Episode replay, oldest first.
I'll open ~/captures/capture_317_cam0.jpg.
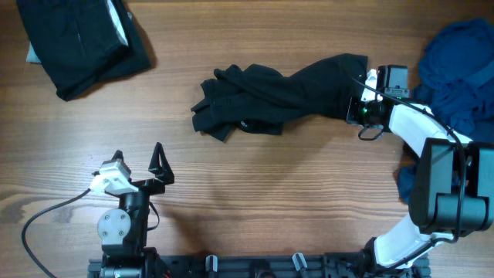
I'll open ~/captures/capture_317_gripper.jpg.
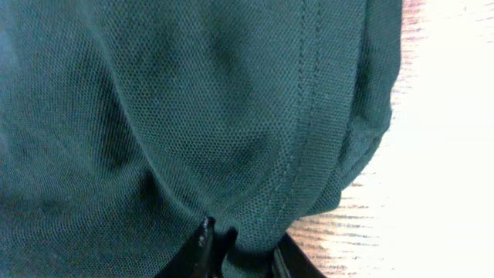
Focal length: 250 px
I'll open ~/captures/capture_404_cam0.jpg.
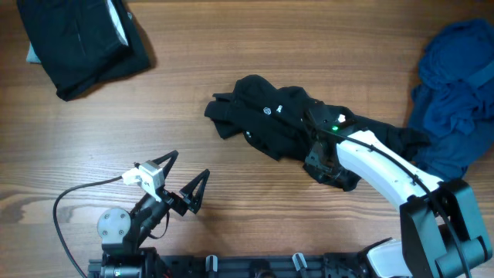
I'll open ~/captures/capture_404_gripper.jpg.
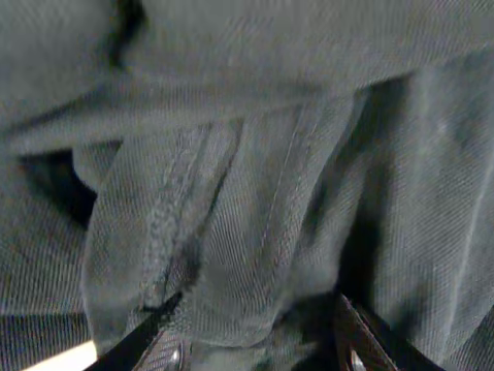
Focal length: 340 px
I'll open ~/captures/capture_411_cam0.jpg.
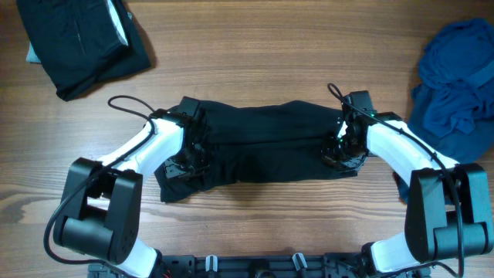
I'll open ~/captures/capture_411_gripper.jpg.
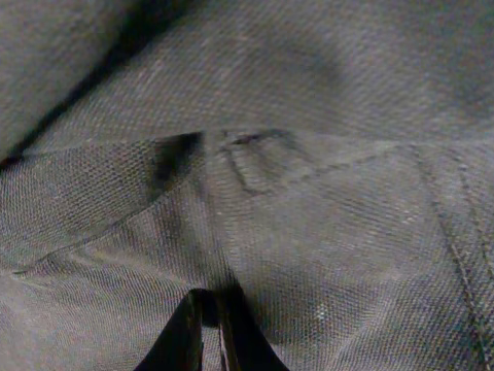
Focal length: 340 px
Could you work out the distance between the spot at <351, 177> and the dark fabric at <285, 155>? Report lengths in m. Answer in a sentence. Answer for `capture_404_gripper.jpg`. The Euclidean distance from the spot at <351, 177> to the dark fabric at <285, 155> measures 0.018 m.
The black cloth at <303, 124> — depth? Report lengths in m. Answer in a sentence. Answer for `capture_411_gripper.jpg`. Looking through the camera, the black cloth at <303, 124> is about 0.068 m away.
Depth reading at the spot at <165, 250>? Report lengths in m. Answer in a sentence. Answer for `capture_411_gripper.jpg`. The depth of the spot at <165, 250> is 0.085 m.
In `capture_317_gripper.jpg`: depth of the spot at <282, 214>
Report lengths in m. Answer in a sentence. The range from the camera to the spot at <282, 214> is 0.075 m.
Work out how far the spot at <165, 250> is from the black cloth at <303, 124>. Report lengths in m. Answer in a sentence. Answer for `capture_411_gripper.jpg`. The vector from the spot at <165, 250> to the black cloth at <303, 124> has a length of 0.047 m.
